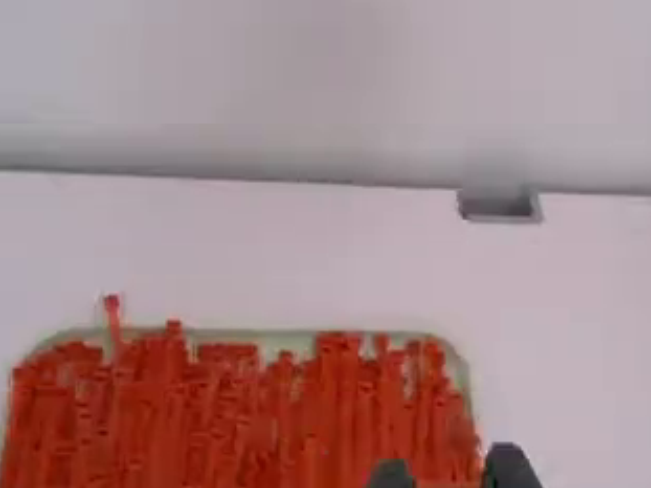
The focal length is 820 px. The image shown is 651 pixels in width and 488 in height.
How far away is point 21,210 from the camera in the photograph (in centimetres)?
57.2

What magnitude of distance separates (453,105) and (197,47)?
180mm

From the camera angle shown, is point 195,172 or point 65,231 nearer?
point 65,231

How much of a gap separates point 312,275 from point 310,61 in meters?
0.14

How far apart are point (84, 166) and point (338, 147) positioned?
18.4cm

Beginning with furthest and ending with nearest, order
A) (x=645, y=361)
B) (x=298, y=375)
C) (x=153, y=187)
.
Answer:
(x=153, y=187), (x=645, y=361), (x=298, y=375)

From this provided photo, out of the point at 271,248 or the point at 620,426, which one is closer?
the point at 620,426

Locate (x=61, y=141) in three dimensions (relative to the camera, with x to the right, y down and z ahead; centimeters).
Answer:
(-18.2, -7.3, 60.2)

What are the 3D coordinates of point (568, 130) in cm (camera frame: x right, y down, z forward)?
(18.4, -8.6, 60.0)

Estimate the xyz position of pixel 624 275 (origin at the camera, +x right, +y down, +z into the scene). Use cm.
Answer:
(22.1, 2.4, 58.4)

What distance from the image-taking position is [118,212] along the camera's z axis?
0.58m

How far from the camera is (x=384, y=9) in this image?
51.3cm

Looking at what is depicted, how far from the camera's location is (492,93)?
570 millimetres

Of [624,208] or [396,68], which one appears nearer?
[396,68]

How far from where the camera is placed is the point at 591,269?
22.97 inches

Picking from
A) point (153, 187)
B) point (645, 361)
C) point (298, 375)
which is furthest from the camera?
point (153, 187)

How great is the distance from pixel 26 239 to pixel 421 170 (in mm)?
280

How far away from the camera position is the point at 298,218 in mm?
588

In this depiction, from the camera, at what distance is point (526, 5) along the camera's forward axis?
0.51 metres

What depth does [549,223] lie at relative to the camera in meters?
0.61

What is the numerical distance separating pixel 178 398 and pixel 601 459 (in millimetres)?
256

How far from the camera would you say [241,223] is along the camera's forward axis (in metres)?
0.58

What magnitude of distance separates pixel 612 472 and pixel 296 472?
0.19 m
